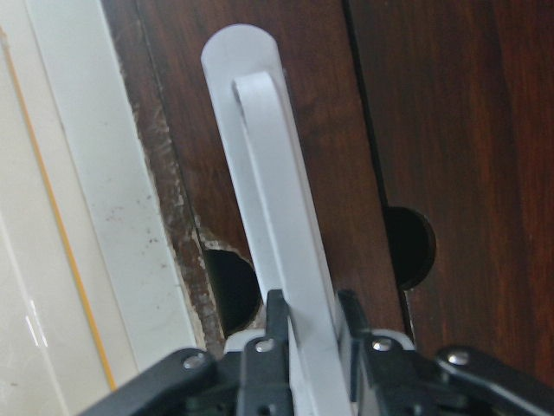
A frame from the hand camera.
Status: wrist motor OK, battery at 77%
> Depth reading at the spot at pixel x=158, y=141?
16.1 cm
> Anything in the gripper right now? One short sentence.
The gripper is holding a long white piece with a rounded end.
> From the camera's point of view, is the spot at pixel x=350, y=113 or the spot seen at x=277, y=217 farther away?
the spot at pixel x=350, y=113
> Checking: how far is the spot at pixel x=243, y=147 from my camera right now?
15.4 cm
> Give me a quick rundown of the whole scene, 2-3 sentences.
A black gripper with visible screws reaches in from the bottom of the frame, with a long white rounded-end piece between its fingers. Behind it are dark reddish-brown panels with dark rounded cutouts and a worn, chipped edge. On the left there's a pale, glossy surface with a thin orange-yellow line.
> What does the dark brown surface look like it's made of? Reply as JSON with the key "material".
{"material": "wood or wood-look panel"}
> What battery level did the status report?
77%
